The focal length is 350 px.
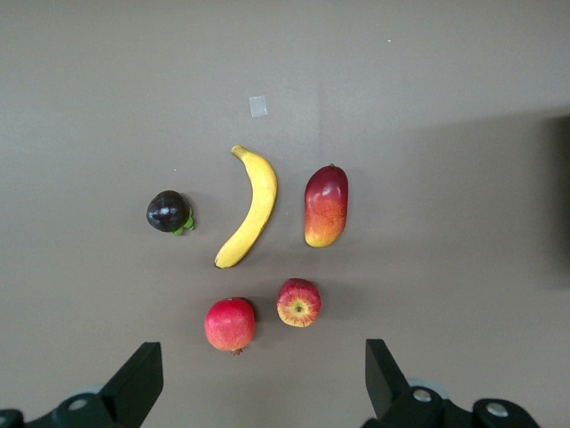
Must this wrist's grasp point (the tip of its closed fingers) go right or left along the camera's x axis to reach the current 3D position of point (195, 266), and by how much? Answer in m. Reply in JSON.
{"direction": "left", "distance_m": 0.141}

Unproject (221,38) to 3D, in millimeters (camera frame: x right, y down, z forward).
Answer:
(-100, -268, 515)

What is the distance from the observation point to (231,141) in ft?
1.75

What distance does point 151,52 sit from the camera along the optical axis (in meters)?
0.52

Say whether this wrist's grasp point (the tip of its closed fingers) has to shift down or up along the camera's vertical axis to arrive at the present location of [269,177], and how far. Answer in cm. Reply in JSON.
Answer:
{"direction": "up", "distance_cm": 12.1}

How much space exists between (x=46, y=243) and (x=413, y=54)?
0.66 meters

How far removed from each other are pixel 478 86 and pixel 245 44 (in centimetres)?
35.3

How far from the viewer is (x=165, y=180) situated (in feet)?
1.79

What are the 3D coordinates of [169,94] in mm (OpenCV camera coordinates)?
(-182, -190, 528)

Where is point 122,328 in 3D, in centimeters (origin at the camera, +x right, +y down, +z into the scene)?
(-28.3, 18.9, 58.6)

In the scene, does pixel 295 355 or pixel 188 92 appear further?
pixel 295 355

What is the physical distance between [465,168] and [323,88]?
247 mm

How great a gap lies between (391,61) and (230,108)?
25.1cm

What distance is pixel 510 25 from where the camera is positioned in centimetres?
49.5

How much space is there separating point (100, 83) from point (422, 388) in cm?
59.9

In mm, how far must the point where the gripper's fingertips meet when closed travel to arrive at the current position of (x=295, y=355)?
448

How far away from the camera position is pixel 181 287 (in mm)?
571

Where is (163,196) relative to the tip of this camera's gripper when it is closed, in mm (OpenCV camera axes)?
(-173, -94, 343)

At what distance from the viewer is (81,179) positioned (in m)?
0.55

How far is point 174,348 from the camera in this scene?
0.59 metres

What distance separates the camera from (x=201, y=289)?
1.869 ft

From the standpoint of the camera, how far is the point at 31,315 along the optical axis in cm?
59.0

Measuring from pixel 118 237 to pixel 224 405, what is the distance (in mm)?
340

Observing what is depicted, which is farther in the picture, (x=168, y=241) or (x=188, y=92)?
(x=168, y=241)

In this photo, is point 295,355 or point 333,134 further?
point 295,355
